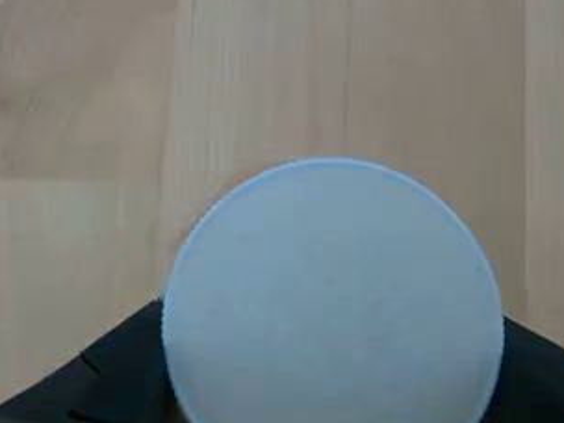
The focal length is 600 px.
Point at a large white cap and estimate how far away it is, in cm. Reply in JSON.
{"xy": [334, 312], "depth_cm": 8.0}
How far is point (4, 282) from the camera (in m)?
0.153
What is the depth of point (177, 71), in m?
0.159
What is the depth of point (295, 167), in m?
0.083
